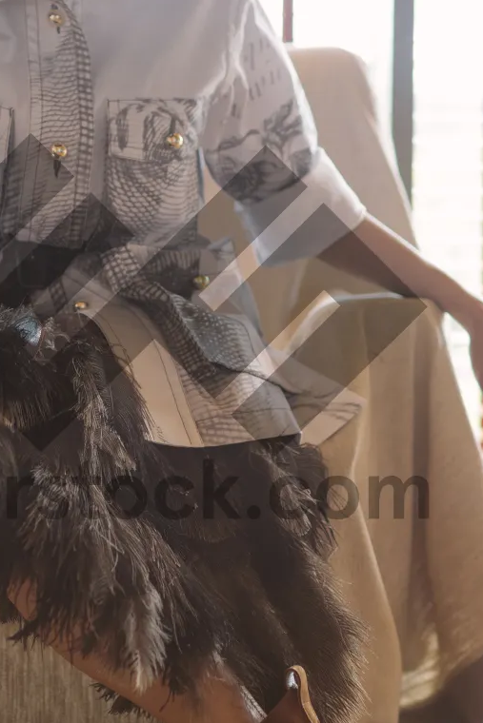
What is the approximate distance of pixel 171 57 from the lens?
3.72ft

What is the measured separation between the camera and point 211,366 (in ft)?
3.36

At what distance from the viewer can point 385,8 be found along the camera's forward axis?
232 cm

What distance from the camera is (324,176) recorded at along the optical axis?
1.22 metres

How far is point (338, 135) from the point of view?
150cm

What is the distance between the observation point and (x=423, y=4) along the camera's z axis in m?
2.29

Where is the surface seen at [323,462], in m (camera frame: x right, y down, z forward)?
(0.07, 0.09, 1.10)

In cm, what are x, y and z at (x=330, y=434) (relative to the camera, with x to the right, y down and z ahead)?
(8, 7, 116)

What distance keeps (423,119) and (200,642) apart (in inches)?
63.9

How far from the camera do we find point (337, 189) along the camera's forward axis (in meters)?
1.22

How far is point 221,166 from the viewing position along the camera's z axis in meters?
1.23

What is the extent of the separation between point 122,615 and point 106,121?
1.59 feet

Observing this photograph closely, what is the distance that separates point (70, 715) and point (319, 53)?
87 centimetres

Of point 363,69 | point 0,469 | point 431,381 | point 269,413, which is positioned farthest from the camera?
point 363,69

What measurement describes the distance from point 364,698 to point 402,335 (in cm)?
38

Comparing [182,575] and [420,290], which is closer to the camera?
[182,575]

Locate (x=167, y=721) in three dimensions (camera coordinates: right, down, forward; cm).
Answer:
(-6, 28, 92)

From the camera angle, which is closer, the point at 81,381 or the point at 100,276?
the point at 81,381

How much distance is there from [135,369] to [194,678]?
0.25 m

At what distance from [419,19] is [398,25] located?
45 millimetres

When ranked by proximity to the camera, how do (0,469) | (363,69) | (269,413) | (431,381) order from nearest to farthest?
(0,469), (269,413), (431,381), (363,69)

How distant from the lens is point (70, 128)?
3.61 ft

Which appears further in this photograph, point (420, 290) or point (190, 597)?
point (420, 290)
